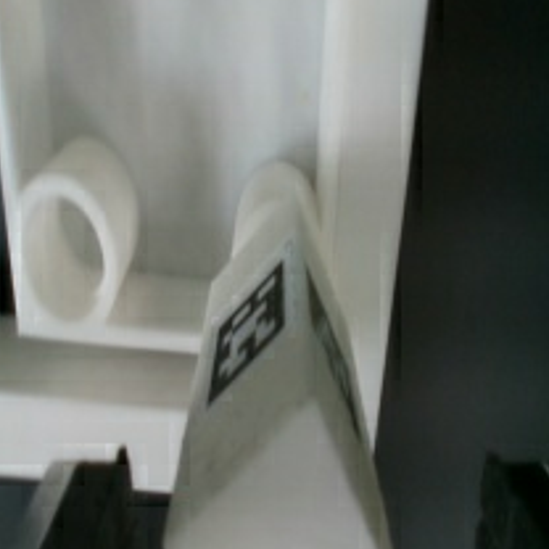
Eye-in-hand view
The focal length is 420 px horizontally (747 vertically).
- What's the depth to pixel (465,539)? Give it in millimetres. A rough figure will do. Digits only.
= 198
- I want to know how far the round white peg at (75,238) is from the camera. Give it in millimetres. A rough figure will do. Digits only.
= 154
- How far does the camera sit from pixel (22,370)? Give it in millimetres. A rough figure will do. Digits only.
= 154
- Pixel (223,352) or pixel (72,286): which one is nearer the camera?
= pixel (223,352)
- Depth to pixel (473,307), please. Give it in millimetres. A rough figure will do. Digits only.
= 169
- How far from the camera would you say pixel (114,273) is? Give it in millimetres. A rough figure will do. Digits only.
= 132
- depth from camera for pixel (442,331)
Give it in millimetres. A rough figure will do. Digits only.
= 171
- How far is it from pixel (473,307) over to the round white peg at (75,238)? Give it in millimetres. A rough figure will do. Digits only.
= 155
